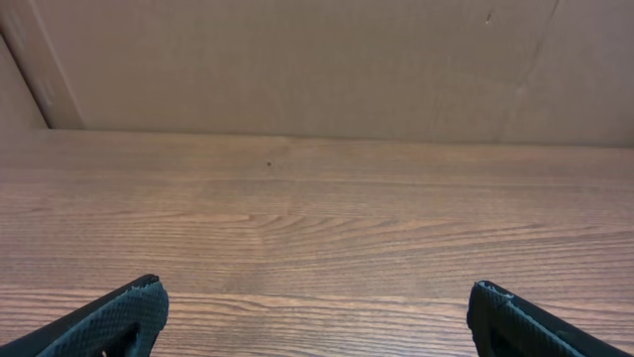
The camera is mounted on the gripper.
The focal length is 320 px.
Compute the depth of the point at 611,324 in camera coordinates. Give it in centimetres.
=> 28.3cm
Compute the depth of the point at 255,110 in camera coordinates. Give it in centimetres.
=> 59.8cm
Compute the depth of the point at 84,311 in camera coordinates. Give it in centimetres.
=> 6.8cm
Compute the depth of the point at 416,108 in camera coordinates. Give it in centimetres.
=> 59.0cm
